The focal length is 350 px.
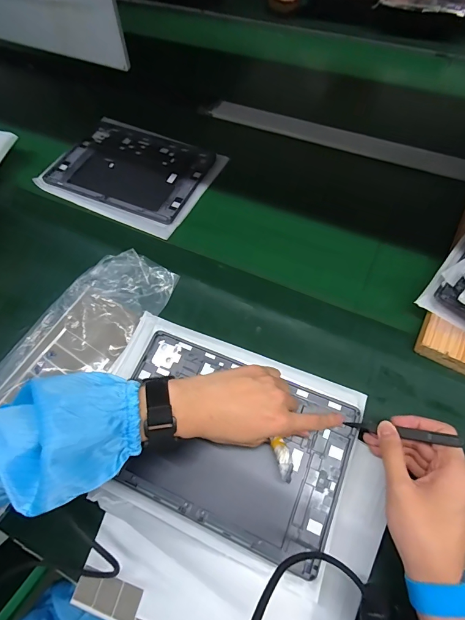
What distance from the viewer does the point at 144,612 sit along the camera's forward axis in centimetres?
32.7

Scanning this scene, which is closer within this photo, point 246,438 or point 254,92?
point 246,438

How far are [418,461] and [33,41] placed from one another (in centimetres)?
92.0

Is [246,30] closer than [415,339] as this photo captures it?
No

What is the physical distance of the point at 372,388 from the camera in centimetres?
40.4

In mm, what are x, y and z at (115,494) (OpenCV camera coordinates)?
(-121, 192, 360)

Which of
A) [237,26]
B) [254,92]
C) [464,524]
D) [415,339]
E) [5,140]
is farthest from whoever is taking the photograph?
[254,92]

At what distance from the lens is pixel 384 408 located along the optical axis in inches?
15.28

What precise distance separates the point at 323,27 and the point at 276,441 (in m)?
0.94

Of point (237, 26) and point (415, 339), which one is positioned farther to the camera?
point (237, 26)

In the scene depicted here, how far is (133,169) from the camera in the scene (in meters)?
0.60

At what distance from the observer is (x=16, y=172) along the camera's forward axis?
59.8 centimetres

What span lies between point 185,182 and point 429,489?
1.716ft

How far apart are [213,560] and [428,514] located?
0.21 metres

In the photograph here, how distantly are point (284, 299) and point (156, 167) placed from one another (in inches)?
13.15

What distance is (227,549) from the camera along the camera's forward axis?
0.35 meters

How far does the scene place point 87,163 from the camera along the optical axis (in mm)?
616

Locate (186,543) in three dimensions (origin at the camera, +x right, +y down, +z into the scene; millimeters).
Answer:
(-47, 238, 354)

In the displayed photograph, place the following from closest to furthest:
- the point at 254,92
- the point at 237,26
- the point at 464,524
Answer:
1. the point at 464,524
2. the point at 237,26
3. the point at 254,92

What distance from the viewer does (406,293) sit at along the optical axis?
46.7 cm

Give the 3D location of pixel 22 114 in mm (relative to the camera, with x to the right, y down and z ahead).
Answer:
(-536, -502, 889)

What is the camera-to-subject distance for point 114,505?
1.173 feet

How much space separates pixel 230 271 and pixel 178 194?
175 mm
